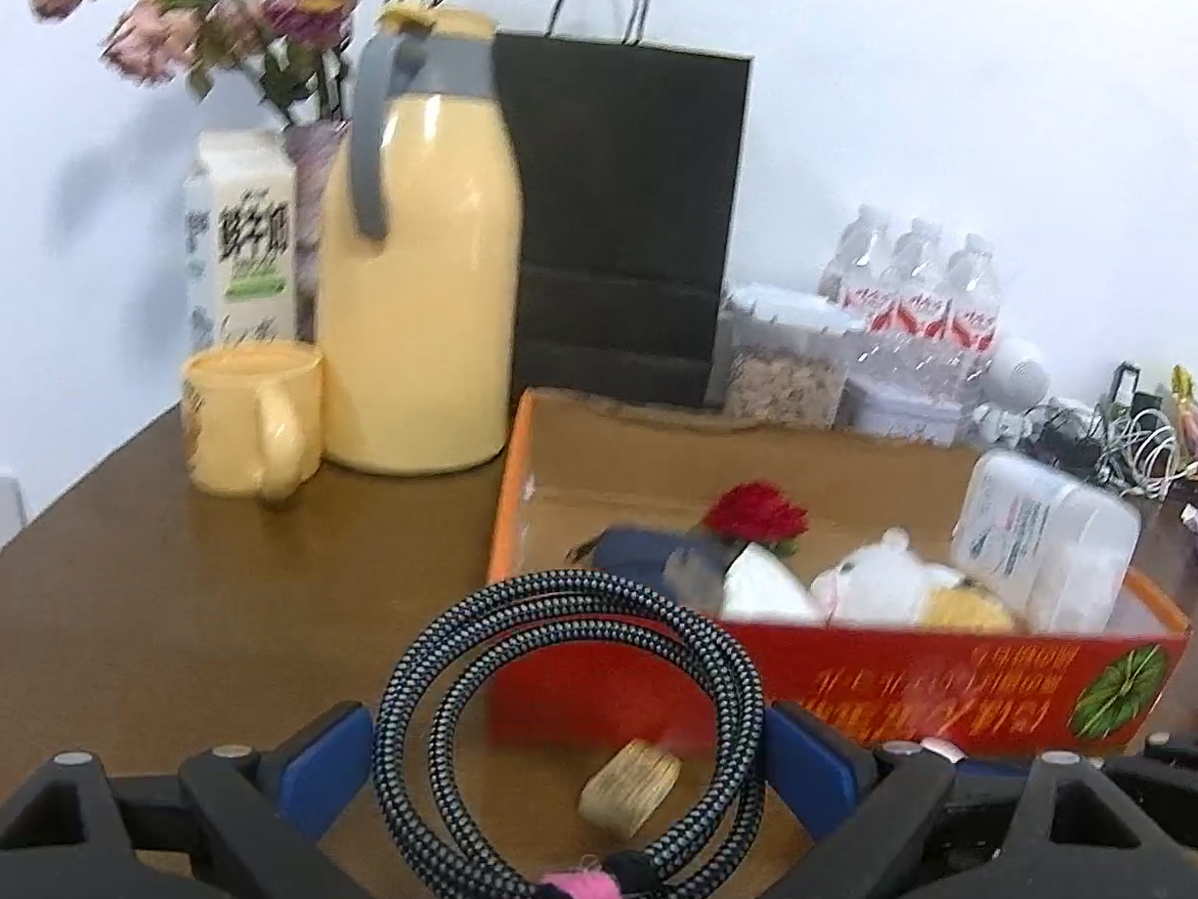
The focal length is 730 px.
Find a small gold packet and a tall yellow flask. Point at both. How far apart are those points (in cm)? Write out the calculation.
Small gold packet: pixel (631, 785), depth ≈ 24.2 cm
Tall yellow flask: pixel (424, 272), depth ≈ 42.3 cm
Offset across the image ≈ 27.1 cm
Depth offset = 42.3 − 24.2 = 18.1 cm
Straight-line distance = √(offset across the image² + depth offset²) = √(27.1² + 18.1²) = 32.6 cm
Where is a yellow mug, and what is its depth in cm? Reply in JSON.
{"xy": [253, 418], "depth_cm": 40.1}
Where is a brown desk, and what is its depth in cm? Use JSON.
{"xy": [87, 584], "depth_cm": 32.5}
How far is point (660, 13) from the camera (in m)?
0.548
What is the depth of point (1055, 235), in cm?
63.2
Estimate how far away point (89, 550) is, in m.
0.353
